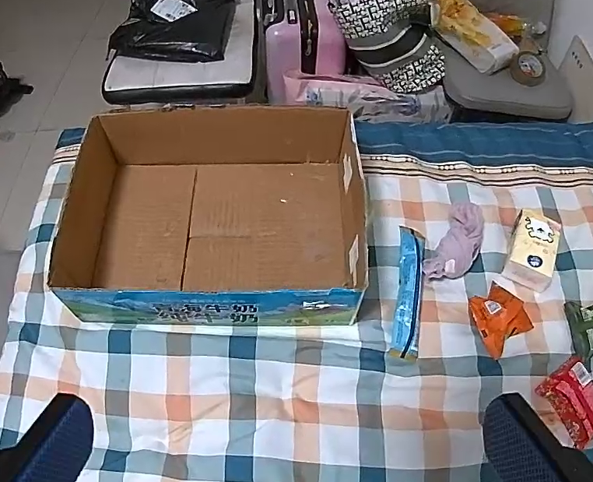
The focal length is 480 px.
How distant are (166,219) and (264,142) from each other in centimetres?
16.3

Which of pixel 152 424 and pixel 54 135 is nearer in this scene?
pixel 152 424

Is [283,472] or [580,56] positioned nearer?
[283,472]

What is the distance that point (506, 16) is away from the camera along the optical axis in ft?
4.10

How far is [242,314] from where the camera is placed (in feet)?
1.63

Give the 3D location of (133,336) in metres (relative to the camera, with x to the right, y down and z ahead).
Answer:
(-0.185, 0.108, 0.512)

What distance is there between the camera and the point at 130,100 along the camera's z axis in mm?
1204

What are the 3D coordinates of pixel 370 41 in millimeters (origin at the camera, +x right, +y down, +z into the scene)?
(196, -527, 1177)

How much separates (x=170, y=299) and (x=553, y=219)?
1.721 ft

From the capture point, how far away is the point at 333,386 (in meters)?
0.50

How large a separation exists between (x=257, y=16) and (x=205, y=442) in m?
1.27

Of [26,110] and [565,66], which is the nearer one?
[565,66]

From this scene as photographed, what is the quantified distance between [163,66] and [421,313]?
101.1 cm

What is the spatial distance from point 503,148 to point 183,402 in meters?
0.58

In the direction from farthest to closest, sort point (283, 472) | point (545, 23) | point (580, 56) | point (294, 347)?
1. point (545, 23)
2. point (580, 56)
3. point (294, 347)
4. point (283, 472)

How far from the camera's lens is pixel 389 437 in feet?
1.55

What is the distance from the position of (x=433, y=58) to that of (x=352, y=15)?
0.27 metres

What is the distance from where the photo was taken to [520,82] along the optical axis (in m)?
1.21

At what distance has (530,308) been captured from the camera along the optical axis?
551 millimetres

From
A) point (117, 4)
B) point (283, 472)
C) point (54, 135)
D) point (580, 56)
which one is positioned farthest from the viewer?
point (117, 4)

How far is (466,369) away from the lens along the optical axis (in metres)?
0.51

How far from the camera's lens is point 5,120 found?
67.66 inches

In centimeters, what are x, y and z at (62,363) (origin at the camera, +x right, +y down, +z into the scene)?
(-27.6, 14.3, 50.3)
